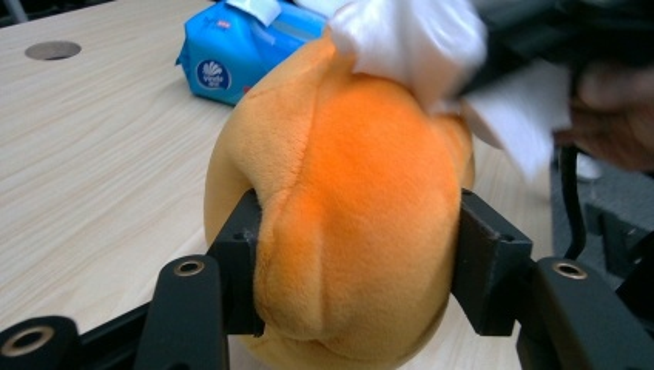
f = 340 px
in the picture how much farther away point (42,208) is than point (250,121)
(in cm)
13.0
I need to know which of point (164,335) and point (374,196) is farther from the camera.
point (374,196)
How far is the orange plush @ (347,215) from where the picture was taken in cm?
7.3
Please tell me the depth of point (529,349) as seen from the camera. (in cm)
6.6
